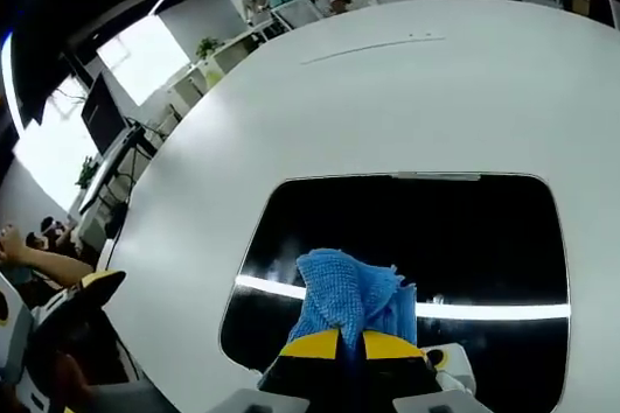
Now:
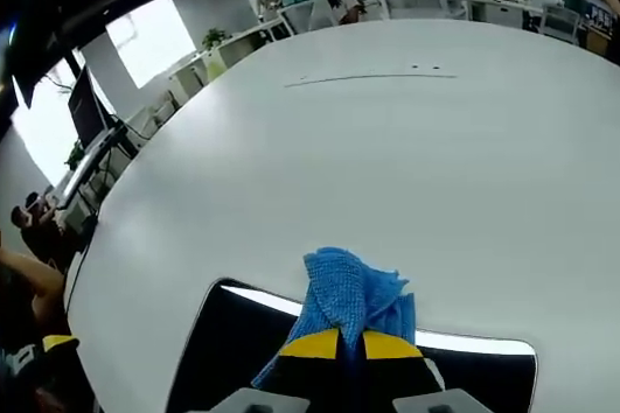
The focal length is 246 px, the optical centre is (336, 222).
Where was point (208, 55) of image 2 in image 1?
[204, 64]
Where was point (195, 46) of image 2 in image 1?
[189, 58]
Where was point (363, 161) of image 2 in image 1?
[383, 96]
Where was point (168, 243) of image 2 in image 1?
[218, 186]
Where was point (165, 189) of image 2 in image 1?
[203, 156]
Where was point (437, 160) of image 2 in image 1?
[438, 88]
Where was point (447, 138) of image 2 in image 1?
[444, 75]
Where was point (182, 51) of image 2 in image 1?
[177, 65]
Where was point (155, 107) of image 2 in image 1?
[158, 122]
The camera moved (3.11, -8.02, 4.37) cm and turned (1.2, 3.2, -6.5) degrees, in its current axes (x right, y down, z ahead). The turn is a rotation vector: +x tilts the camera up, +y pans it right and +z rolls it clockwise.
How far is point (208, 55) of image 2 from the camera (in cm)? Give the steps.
In image 1: (204, 64)
Lens distortion: too large to triangulate
Depth: about 272.7 cm
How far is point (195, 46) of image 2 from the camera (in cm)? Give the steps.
In image 1: (189, 58)
Lens distortion: too large to triangulate
Depth: about 314.1 cm
